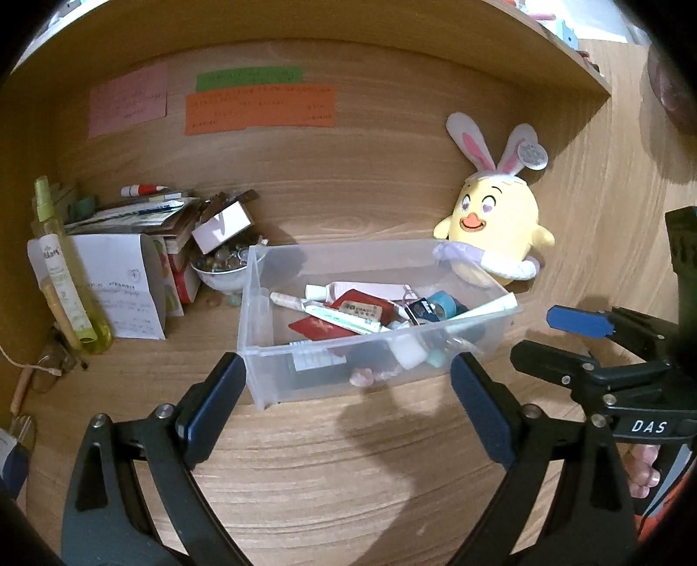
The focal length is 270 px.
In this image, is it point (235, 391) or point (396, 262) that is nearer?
point (235, 391)

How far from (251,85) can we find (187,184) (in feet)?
0.545

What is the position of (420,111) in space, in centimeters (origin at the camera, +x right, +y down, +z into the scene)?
(11.1, -26.3, 34.1)

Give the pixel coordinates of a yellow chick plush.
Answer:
(497,227)

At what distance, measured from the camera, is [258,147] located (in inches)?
12.65

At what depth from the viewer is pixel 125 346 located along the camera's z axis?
0.772 ft

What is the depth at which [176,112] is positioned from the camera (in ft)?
0.839

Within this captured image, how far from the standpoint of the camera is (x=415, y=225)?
1.471 feet

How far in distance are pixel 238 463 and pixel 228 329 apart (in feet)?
0.539

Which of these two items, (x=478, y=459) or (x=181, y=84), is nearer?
(x=478, y=459)

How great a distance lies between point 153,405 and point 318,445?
0.533 ft

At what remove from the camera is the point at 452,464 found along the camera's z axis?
16.6 centimetres

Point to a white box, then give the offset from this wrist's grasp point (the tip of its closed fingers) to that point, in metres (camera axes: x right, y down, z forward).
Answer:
(222, 227), offset (-0.153, -0.101, 0.165)

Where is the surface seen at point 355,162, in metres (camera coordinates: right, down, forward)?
(0.010, -0.177, 0.368)

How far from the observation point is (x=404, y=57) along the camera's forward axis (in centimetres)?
28.7

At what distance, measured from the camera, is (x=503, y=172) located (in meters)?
0.339

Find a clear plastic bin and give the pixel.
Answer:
(279, 375)

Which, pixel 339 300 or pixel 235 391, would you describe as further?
pixel 339 300

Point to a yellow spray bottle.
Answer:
(65, 270)

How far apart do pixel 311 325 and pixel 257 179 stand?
9.37 inches

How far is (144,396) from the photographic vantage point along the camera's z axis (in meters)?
0.189
